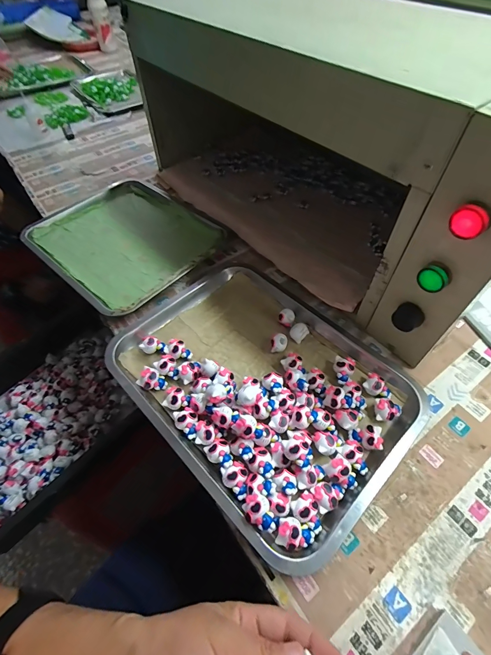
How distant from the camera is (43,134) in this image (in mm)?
844

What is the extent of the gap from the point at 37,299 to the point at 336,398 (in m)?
1.173

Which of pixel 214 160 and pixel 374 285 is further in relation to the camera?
pixel 214 160

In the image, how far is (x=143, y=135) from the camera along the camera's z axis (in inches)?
33.98

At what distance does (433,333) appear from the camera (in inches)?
14.47

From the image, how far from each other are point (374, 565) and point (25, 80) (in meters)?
1.582

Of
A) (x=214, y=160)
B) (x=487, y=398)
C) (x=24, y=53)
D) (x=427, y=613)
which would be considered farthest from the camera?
(x=24, y=53)

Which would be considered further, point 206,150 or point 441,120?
point 206,150

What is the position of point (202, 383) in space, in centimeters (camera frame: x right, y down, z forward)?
(-5.2, 6.7, 38.6)

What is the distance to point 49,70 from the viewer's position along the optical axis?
108.8 cm

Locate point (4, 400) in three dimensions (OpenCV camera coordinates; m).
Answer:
(-0.498, 0.150, 0.669)

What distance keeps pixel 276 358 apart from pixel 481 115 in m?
0.306

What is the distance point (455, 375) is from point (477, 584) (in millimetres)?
220

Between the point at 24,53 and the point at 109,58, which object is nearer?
the point at 109,58

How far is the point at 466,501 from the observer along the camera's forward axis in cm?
33.5

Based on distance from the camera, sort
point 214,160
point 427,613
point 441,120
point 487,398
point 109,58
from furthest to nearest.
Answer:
point 109,58, point 214,160, point 487,398, point 427,613, point 441,120

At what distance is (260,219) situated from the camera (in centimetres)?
59.4

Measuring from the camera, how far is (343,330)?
45.6 centimetres

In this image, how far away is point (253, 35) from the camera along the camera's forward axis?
0.355 metres

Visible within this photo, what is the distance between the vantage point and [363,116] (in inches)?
11.77

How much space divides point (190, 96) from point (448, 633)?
85.3cm

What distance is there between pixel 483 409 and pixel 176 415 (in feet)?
1.203

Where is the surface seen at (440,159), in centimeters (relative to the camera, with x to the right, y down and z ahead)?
(16.5, -14.2, 27.3)
